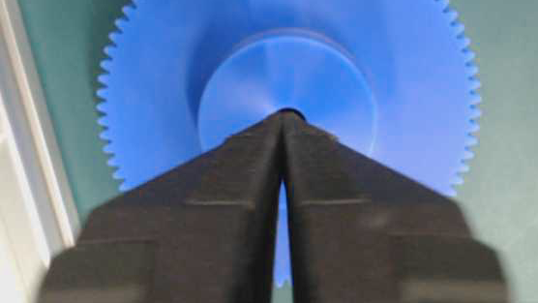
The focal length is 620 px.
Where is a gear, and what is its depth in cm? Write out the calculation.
Location: (311, 19)
Edges: (106, 52), (474, 57)
Apparent span = √((474 - 106)² + (57 - 52)²) = 368 px
True span ≈ 11.9 cm
Distance = focal length · true span / apparent span = 620 · 11.9 / 368 = 20.0 cm
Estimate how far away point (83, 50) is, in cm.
21.0
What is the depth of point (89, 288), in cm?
7.6
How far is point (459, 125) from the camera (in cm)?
20.5
